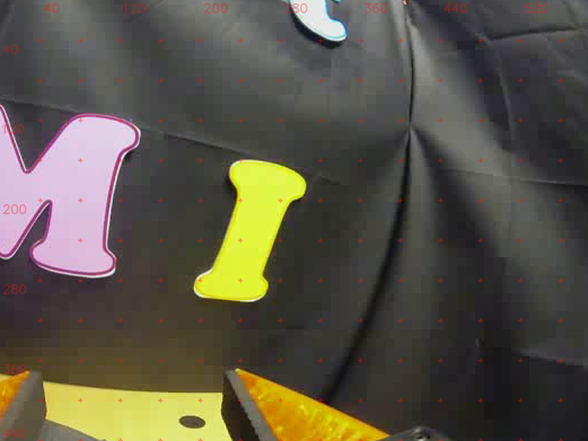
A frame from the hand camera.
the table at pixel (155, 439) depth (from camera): 20.1 inches
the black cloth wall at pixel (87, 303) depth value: 22.0 inches
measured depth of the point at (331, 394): 32.9 inches
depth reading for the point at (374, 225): 34.4 inches
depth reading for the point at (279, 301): 30.4 inches
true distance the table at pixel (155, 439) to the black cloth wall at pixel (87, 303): 12.7 inches
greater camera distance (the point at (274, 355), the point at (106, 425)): The point at (274, 355)
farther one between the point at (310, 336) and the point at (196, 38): The point at (310, 336)
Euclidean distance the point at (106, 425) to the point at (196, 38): 33.3 inches
